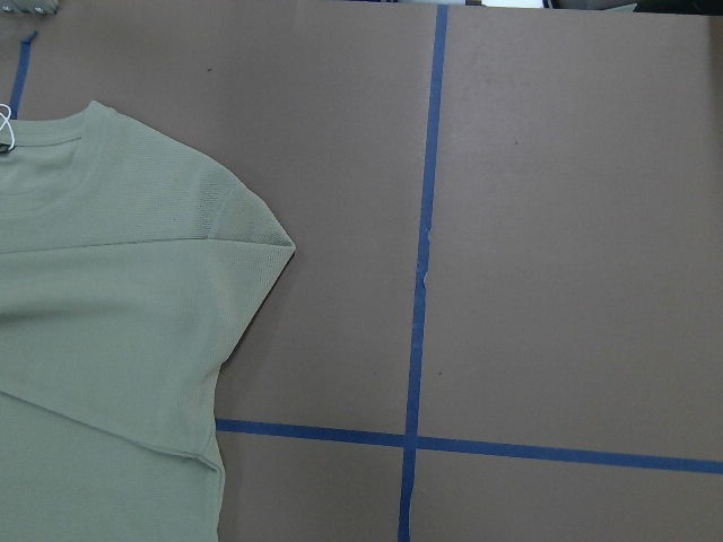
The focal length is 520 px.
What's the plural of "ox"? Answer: Oxen
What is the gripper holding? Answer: The gripper isn't visibly holding anything.
camera to the point at (449,29) distance pls Answer: 491 millimetres
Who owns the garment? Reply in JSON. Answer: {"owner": null, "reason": "can't tell from the photo"}
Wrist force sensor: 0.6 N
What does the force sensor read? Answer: 0.6 N
What distance is the point at (252,352) from the camera at? Answer: 445 millimetres
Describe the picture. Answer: A pale grey-green garment lies partly folded on a brownish-grey surface marked with blue lines.
Camera distance of the point at (391,210)? Answer: 462 millimetres
